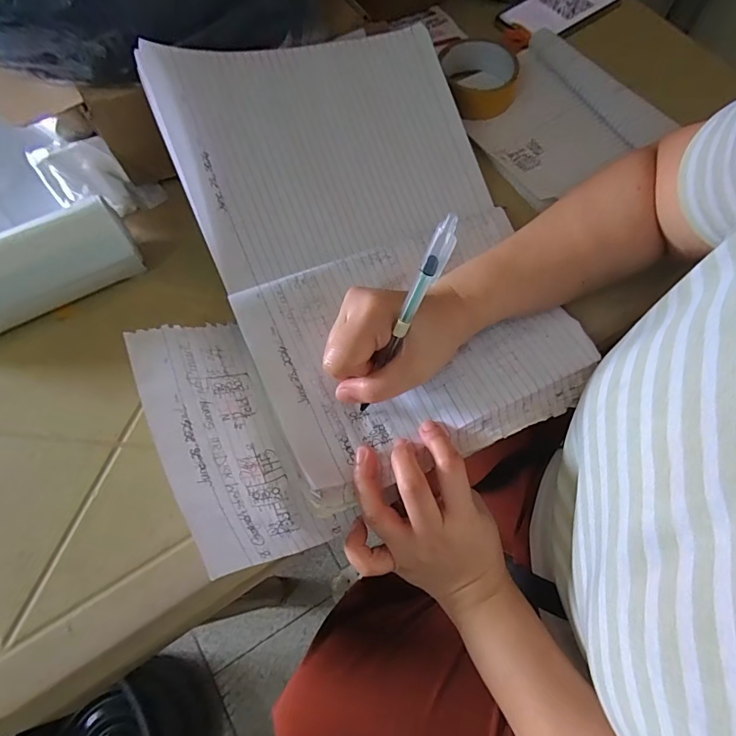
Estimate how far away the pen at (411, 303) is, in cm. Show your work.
Edges: (454, 214), (376, 371)
Actual span parallel to the image plane: about 11.1 cm
Apparent span = sqrt((454 - 376)^2 + (371 - 214)^2) = 175 px
Focal length: about 450 px
Distance from the camera = focal length * actual span / apparent span = 450 * 11.1 / 175 = 28.5 cm
